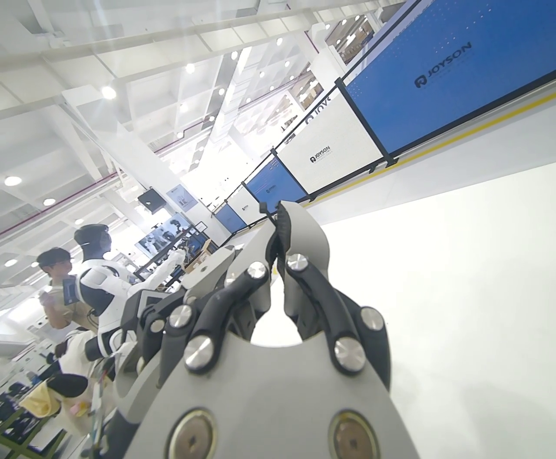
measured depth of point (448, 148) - 6 feet.
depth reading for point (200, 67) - 14 feet.
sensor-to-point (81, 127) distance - 11 feet.
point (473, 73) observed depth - 5 feet.
